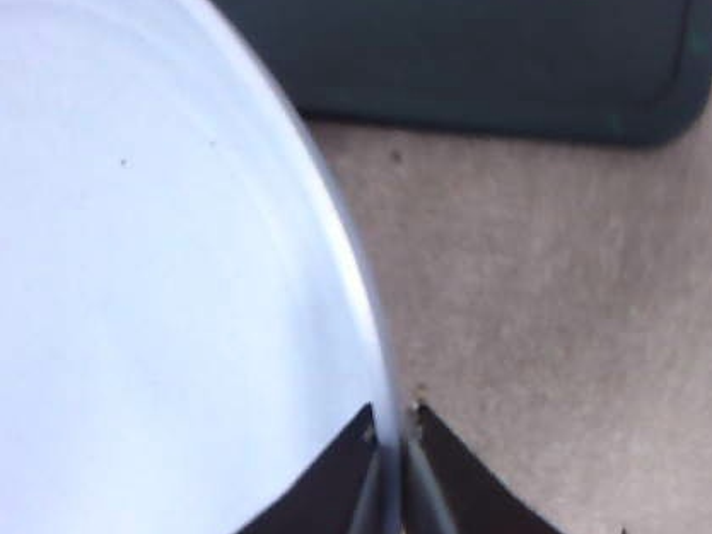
Input: Is it more than 5 inches from the camera to the blue plate at (75, 261)?
Output: Yes.
Input: Estimate depth: the point at (625, 330). In inches, please. Use a full sentence.
Output: The point at (625, 330) appears at a camera distance of 10.7 inches.
Input: Report the depth value at the point at (75, 456). In inches, please. Use a full sentence.
Output: The photo places the point at (75, 456) at a depth of 7.5 inches.
Input: Depth reading at the point at (386, 510)? In inches, please. Use a full sentence.
Output: The distance from the camera to the point at (386, 510) comes out to 4.7 inches.
Input: depth from camera for the point at (164, 292)
In inches, please. Use a full sentence.
Output: The distance from the camera to the point at (164, 292) is 6.6 inches.
Input: For my depth test, please say which of the point at (624, 367) and the point at (171, 273) is the farther object. Use a full sentence.
Output: As for the point at (624, 367) and the point at (171, 273), the farther away is the point at (624, 367).
Input: I want to know how far the point at (504, 362) is from the camera. In inches, please. Use a full sentence.
Output: Seen from the camera, the point at (504, 362) lies at a depth of 11.2 inches.
